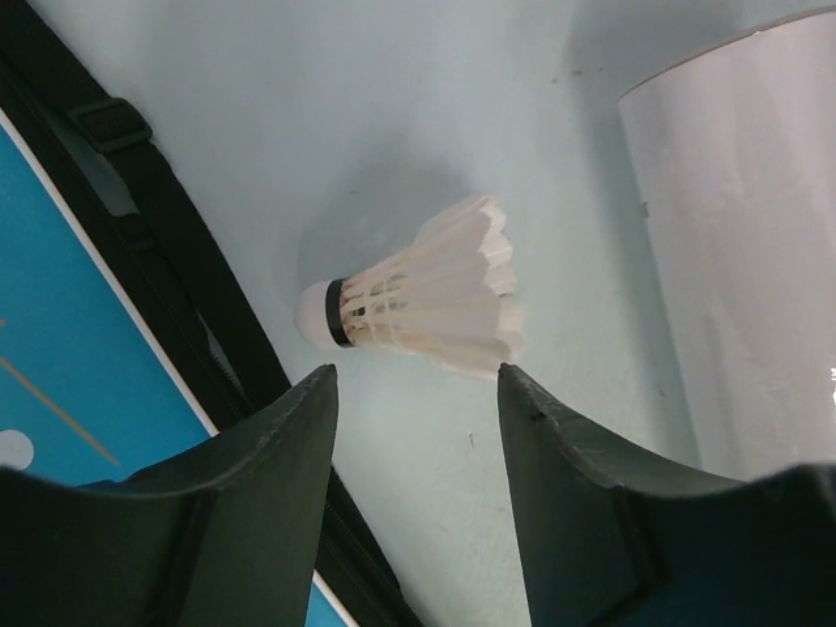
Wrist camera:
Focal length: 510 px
Seen from the camera, does reaching the white feather shuttlecock seen at x=418, y=294 from its right put the hand between the white tube seen at x=732, y=235 and the white feather shuttlecock seen at x=418, y=294?
(A) yes
(B) no
A
Which is horizontally closer to the image's left edge, the white tube seen at x=732, y=235 or the white feather shuttlecock seen at x=418, y=294?
(A) the white feather shuttlecock
(B) the white tube
A
